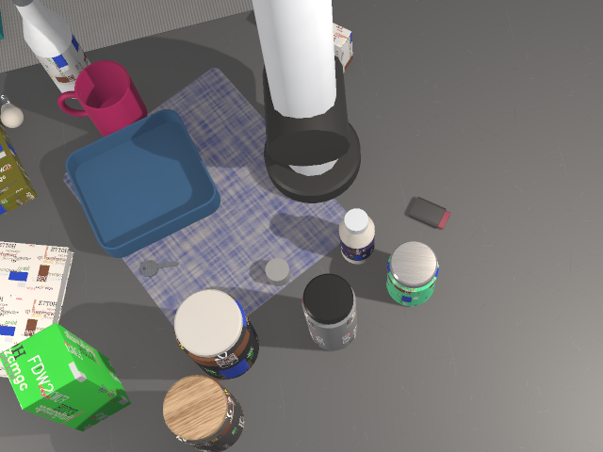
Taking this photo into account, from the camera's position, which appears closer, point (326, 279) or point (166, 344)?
point (326, 279)

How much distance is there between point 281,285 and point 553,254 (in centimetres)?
36.7

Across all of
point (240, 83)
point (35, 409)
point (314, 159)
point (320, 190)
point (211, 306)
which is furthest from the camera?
point (240, 83)

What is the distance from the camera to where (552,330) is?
1.102 meters

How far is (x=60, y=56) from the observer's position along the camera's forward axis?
117.2 centimetres

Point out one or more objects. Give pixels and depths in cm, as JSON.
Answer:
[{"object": "box", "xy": [63, 379], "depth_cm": 91.9}]

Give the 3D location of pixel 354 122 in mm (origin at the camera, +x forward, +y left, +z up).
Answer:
(1227, -77, 149)

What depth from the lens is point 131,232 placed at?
119.1cm

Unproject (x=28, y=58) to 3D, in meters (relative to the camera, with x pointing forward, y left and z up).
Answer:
(2.423, 0.777, 0.476)

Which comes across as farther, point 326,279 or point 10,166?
point 10,166

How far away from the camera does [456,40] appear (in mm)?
1260

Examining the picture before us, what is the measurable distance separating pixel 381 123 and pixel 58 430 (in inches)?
23.92

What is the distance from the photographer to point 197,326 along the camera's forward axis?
3.241 feet

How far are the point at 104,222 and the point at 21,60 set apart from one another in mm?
1408

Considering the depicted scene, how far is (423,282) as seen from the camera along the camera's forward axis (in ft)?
3.409

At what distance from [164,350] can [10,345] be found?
0.203 m

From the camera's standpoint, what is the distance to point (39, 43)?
44.91 inches

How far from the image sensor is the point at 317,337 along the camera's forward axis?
1.059 metres
